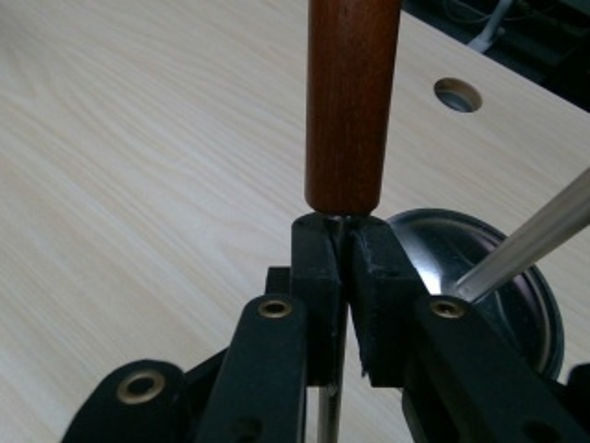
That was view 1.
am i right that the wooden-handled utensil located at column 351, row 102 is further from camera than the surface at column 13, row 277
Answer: No.
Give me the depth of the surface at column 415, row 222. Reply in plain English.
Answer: The picture puts the surface at column 415, row 222 at a depth of 11.8 in.
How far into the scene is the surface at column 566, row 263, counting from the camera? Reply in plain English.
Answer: In camera coordinates, the surface at column 566, row 263 has a depth of 11.8 in.
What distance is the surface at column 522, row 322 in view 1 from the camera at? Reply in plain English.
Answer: From where the picture was taken, the surface at column 522, row 322 in view 1 is about 10.4 in away.
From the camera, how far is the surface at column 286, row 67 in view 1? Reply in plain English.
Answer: The surface at column 286, row 67 in view 1 appears at a camera distance of 14.9 in.
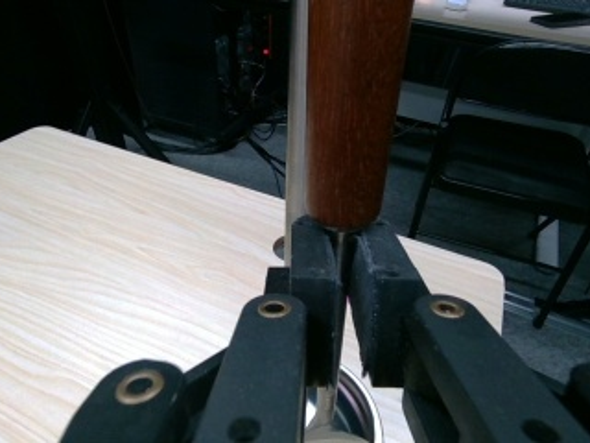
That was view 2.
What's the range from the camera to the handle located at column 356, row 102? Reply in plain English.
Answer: From where the picture was taken, the handle located at column 356, row 102 is about 3.0 in away.
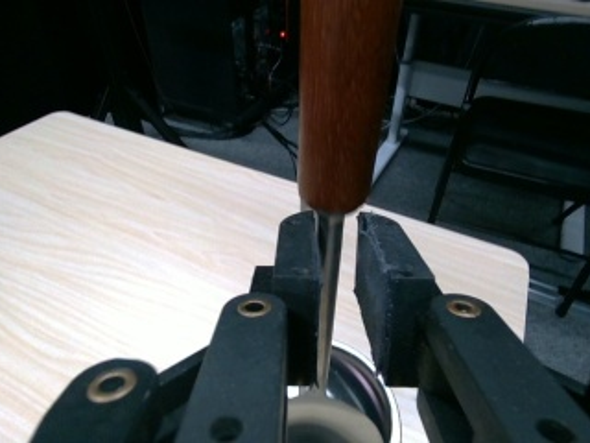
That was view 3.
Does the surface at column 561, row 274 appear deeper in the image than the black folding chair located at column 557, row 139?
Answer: Yes.
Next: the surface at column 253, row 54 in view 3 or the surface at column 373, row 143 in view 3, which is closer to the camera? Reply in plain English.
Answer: For the surface at column 253, row 54 in view 3 versus the surface at column 373, row 143 in view 3, closer to the camera is the surface at column 373, row 143 in view 3.
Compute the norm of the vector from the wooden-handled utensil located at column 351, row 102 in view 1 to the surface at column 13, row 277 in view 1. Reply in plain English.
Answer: Between the wooden-handled utensil located at column 351, row 102 in view 1 and the surface at column 13, row 277 in view 1, the distance is 9.8 in.
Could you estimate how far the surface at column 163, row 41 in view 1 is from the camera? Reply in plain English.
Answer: Looking through the camera, the surface at column 163, row 41 in view 1 is about 14.7 in away.
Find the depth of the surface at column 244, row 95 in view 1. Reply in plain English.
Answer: Relative to the camera, the surface at column 244, row 95 in view 1 sits at a depth of 13.8 in.
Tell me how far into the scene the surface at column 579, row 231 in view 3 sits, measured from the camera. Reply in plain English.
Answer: The distance between the lens and the surface at column 579, row 231 in view 3 is 53.9 in.
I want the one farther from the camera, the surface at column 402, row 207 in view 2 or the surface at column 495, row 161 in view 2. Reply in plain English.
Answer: Between the surface at column 495, row 161 in view 2 and the surface at column 402, row 207 in view 2, the one that lies farther from the camera is the surface at column 402, row 207 in view 2.
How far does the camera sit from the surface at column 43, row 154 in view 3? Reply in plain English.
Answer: The z-distance from the camera to the surface at column 43, row 154 in view 3 is 24.6 in.
